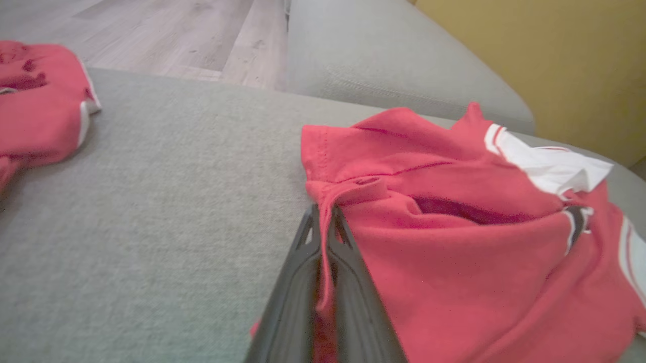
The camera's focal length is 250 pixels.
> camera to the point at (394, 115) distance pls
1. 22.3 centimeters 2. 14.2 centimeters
2
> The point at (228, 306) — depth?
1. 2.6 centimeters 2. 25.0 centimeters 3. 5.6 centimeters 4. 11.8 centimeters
4
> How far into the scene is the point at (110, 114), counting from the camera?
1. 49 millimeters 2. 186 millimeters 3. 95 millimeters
2
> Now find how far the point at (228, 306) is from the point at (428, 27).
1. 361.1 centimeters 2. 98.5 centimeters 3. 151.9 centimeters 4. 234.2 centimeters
2
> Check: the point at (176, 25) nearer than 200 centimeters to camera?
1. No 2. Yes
2
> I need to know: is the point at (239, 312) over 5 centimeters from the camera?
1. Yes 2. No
1
